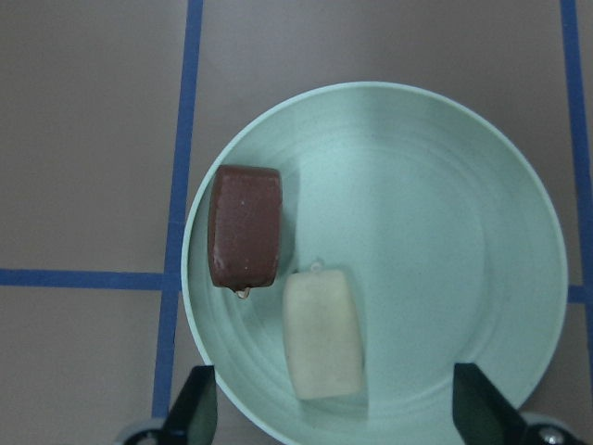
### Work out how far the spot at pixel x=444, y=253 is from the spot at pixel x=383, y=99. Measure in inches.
Straight line: 3.7 inches.

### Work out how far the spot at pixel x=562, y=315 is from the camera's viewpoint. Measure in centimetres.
Its depth is about 21.3 centimetres.

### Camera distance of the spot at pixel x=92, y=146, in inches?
Looks like 10.4 inches.

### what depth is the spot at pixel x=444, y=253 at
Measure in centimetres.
About 24.3 centimetres.

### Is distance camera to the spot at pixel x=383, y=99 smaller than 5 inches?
No

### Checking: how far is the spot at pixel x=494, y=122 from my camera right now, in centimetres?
25.9 centimetres from the camera.

